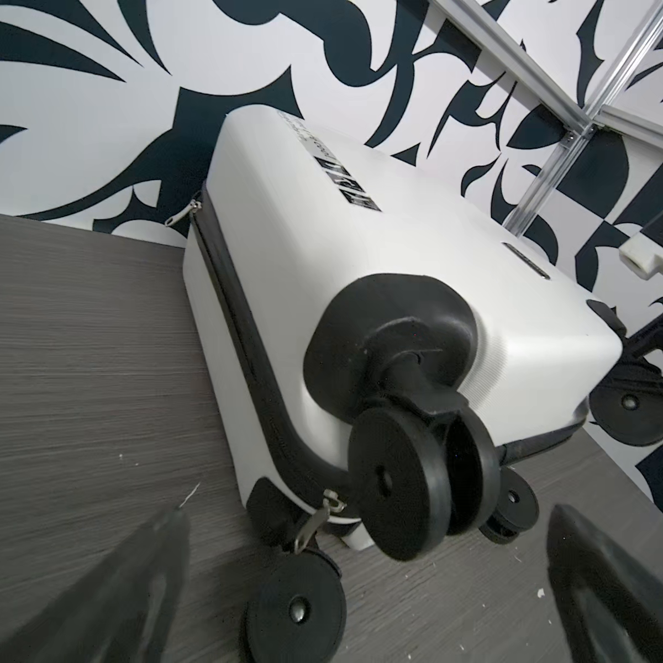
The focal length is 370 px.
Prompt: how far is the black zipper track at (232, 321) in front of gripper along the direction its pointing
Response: 7.7 inches.

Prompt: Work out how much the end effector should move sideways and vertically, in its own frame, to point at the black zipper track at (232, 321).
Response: 3.7 inches left, then 1.7 inches down.

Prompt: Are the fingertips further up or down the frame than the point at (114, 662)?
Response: Up.

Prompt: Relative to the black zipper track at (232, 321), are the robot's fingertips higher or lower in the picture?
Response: Lower.

